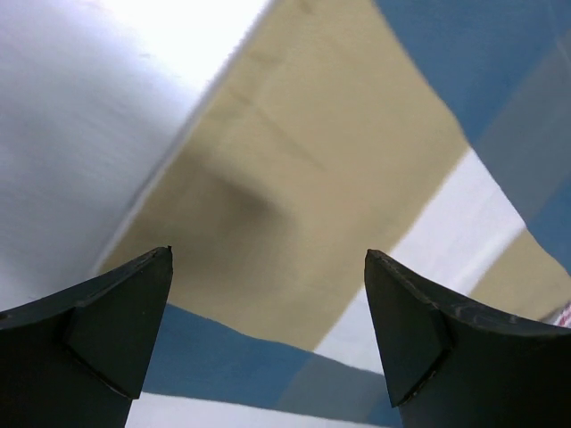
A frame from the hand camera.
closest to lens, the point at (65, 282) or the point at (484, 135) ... the point at (65, 282)
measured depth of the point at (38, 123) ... 0.14 m
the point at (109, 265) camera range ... 0.18 m
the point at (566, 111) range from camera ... 0.28 m
